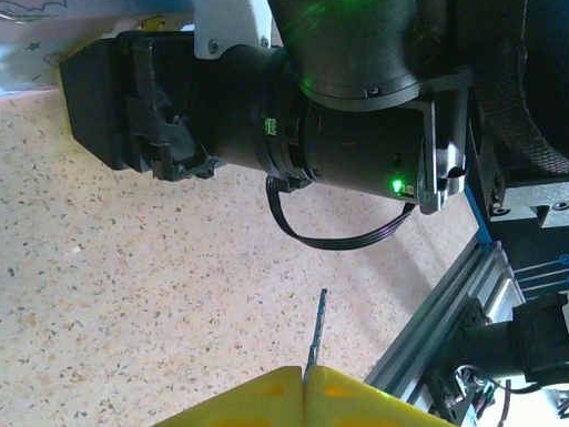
Input: What distance is the surface at 168,52 from the camera at? Roughly is fine. Don't use digits.
Output: One hundred seventy-six millimetres.
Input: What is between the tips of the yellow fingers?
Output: A thin, dark, metallic-looking rod is between the tips of the yellow fingers.
Input: Which is nearer in depth, the point at 110,300 or the surface at 293,1?
Output: The surface at 293,1.
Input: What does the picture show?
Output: A black robot arm is seen over a speckled, light-coloured surface, with yellow gripper fingers at the bottom edge.
Input: what is distance between the surface at 197,335 and the point at 110,300
Roughly is fine. Don't use digits.
Output: Fifty-eight millimetres.
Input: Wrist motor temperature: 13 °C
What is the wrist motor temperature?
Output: The wrist motor temperature is 13 °C.
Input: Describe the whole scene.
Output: A black robot arm with a small green light and a looping dark cable stretches across the top of the view, above a pale speckled surface. Yellow gripper fingers at the bottom hold a thin dark rod. Metal rails and more black equipment are visible on the right.
